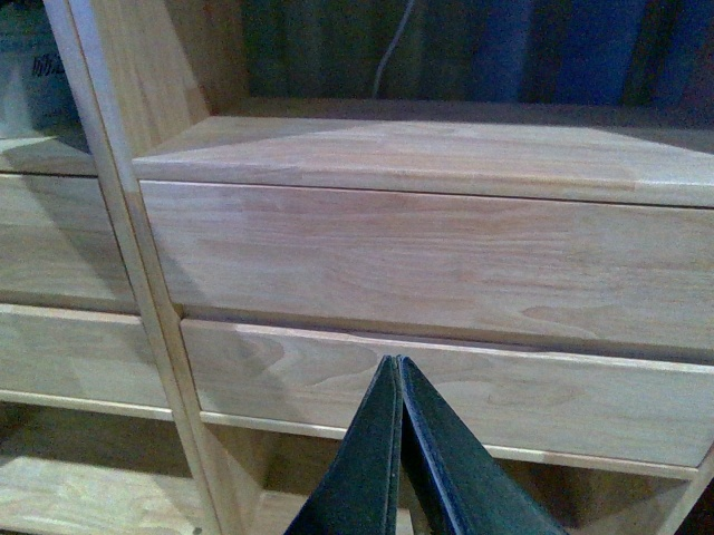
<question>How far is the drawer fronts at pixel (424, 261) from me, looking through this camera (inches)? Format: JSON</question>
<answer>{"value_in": 14.9}</answer>
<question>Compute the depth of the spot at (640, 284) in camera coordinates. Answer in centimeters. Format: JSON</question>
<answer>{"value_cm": 36.4}</answer>
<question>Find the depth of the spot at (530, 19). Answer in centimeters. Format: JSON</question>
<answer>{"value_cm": 59.5}</answer>
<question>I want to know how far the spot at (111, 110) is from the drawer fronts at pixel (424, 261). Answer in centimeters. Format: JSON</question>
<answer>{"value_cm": 28.3}</answer>
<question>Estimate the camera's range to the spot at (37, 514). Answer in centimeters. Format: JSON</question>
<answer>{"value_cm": 76.8}</answer>
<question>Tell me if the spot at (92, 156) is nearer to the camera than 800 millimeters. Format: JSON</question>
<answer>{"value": true}</answer>
